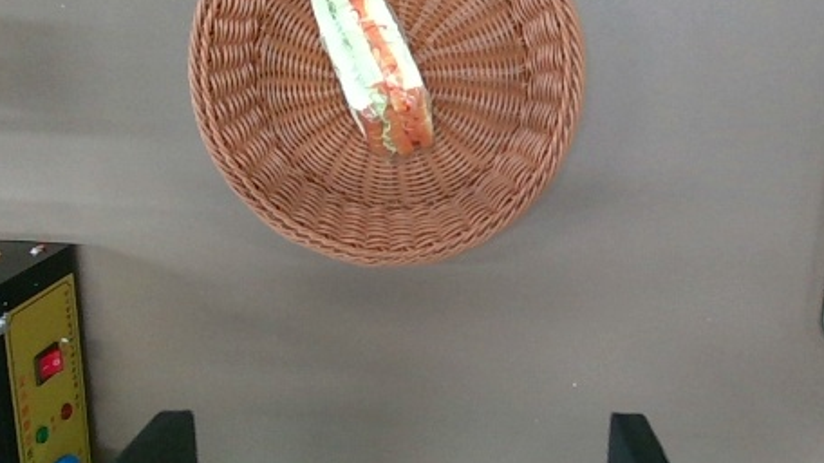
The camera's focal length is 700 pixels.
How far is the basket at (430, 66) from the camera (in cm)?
52.0
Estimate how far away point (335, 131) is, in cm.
57.3
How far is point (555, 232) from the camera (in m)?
0.604
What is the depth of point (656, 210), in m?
0.599
